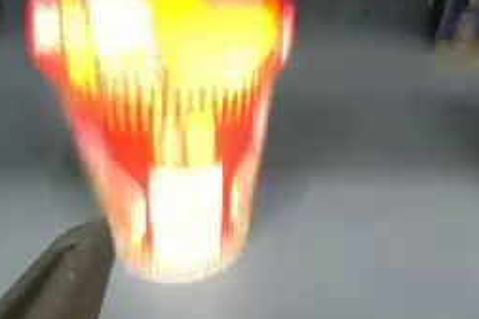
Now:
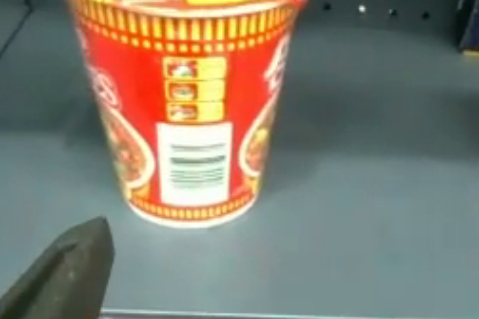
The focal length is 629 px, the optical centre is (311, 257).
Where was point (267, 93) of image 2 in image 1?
[254, 134]
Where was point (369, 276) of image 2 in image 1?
[366, 304]
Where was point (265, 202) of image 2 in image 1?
[256, 239]
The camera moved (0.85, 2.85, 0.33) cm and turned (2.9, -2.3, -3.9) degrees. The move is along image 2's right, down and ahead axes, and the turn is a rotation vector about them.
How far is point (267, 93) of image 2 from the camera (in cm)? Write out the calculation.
Same point in image 1: (254, 134)
Lens distortion: small
Corrected for the turn = (254, 134) rotated by (-2.9, 2.3, 3.9) degrees = (287, 164)
Parallax in y = 164 - 93 = 71 px
Pixels from centre = 164 - 257 = -93 px
Depth = (focal length * move down - pixels from centre * move ahead) / parallax = (629 * 2.85 - (-93) * 0.33) / 71 = (1792.65 - (-30.69)) / 71 = 1823.34 / 71 = 25.7 cm
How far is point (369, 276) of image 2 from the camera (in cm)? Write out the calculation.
Same point in image 1: (366, 304)
Lens distortion: small
Corrected for the turn = (366, 304) rotated by (-2.9, 2.3, 3.9) degrees = (387, 341)
Parallax in y = 341 - 276 = 65 px
Pixels from centre = 341 - 257 = 84 px
Depth = (focal length * move down - pixels from centre * move ahead) / parallax = (629 * 2.85 - 84 * 0.33) / 65 = (1792.65 - 27.72) / 65 = 1764.93 / 65 = 27.2 cm
